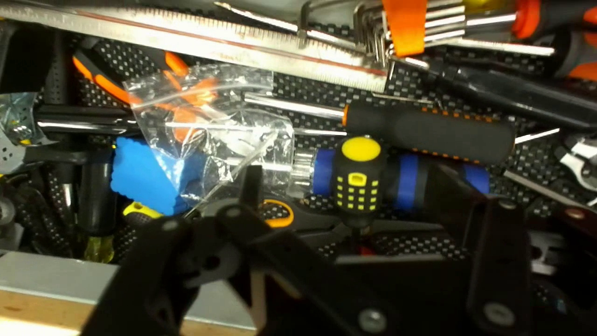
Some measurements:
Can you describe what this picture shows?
A cluttered drawer of hand tools, including screwdrivers and a metal ruler, is seen from above with a dark gripper in the foreground.
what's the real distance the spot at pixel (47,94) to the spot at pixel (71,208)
113 millimeters
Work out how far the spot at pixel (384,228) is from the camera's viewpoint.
316 millimeters
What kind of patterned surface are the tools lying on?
A black mesh-like liner
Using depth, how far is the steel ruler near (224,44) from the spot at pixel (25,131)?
206 millimeters
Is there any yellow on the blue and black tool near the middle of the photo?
Yes, the blue and black tool has yellow parts.
